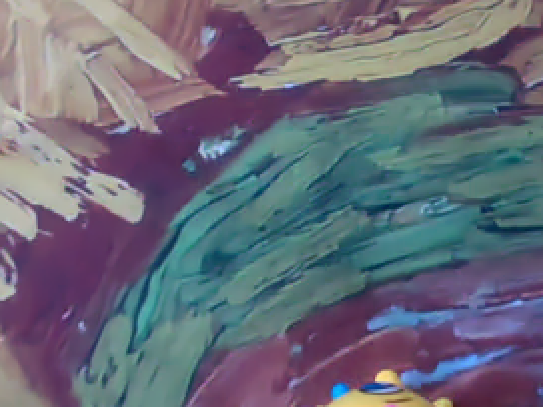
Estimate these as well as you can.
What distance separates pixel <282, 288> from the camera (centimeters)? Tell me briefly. Somewhere near 30.9 centimetres.
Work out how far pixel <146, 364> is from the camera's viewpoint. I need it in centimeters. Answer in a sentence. I'd say 31.5 centimetres.
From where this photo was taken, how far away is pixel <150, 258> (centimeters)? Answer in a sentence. I'd say 32.0 centimetres.
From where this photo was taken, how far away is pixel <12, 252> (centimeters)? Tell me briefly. 32.9 centimetres.
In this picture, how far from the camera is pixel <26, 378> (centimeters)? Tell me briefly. Close to 32.2 centimetres.
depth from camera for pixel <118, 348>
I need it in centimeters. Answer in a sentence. I'd estimate 31.8 centimetres.
